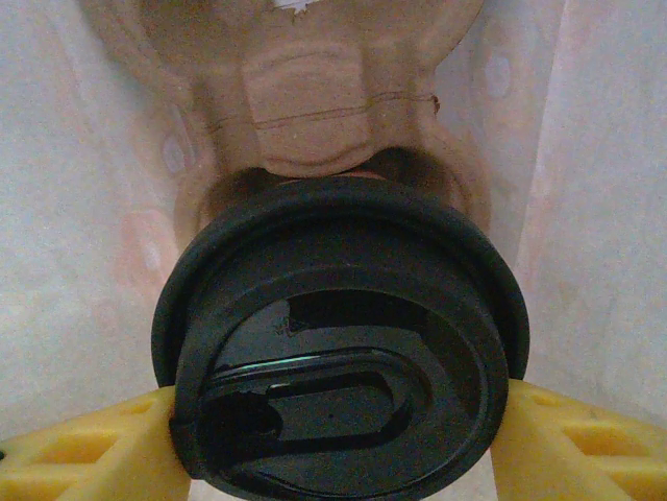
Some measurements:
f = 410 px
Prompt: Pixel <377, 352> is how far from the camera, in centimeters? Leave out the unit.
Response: 8

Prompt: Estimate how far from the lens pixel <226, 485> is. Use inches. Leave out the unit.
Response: 4

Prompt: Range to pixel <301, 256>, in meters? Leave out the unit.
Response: 0.07

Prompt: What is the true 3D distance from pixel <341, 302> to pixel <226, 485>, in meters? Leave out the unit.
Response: 0.05

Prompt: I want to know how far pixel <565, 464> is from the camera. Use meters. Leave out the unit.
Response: 0.06

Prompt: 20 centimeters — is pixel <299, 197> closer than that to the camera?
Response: Yes.

